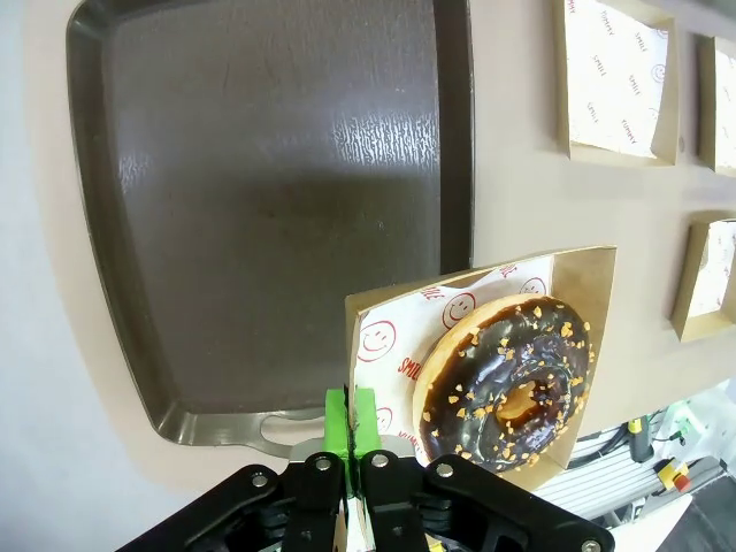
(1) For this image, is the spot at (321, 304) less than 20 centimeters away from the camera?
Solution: no
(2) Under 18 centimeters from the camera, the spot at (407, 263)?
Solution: no
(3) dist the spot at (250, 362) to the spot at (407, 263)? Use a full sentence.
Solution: The spot at (407, 263) lies at a distance from the spot at (250, 362) of about 15.7 centimeters.
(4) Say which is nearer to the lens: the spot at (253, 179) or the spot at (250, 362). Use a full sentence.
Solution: The spot at (253, 179) and the spot at (250, 362) differ in depth, and the closer of them is the spot at (253, 179).
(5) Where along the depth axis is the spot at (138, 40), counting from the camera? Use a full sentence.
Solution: Along the camera's viewing axis, the spot at (138, 40) is 23.6 centimeters out.
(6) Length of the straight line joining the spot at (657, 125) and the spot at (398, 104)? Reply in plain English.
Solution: Straight-line distance, the spot at (657, 125) to the spot at (398, 104): 25.1 centimeters.
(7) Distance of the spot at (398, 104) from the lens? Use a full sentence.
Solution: From the viewpoint of this photo, the spot at (398, 104) is 28.0 centimeters away.
